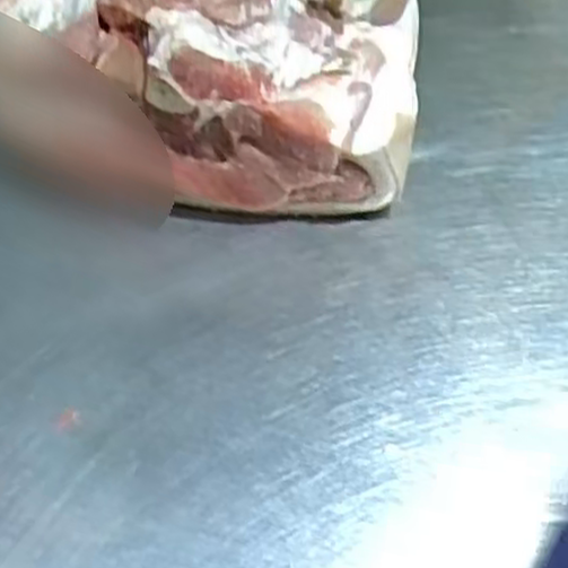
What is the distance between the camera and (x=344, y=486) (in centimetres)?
54.1

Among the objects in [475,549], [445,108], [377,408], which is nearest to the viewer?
[475,549]

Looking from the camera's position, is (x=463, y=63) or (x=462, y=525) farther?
(x=463, y=63)

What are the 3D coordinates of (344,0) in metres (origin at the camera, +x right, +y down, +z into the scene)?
(0.046, -0.211, 0.678)

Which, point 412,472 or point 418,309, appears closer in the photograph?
point 412,472

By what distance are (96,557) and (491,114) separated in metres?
0.475

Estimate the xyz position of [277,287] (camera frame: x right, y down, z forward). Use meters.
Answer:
(-0.005, 0.003, 0.648)

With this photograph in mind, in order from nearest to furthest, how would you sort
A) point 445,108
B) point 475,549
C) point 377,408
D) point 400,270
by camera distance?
point 475,549
point 377,408
point 400,270
point 445,108

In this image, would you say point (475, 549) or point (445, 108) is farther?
point (445, 108)

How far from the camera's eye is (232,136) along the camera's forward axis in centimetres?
63.2

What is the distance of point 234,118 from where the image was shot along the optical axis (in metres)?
0.620

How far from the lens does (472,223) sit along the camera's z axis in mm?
677

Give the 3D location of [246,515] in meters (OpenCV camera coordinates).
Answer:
(-0.022, 0.139, 0.532)

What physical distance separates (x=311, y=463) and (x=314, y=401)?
4.6 centimetres

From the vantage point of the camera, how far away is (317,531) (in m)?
0.524

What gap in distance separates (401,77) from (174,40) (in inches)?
6.95

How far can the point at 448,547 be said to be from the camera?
1.673 feet

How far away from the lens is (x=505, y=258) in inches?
25.66

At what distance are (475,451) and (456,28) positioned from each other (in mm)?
446

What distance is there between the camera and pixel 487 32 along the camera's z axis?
0.831 m

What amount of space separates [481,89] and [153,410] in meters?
0.404

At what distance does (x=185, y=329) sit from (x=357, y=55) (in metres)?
0.237

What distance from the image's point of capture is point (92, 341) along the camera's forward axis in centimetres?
62.5
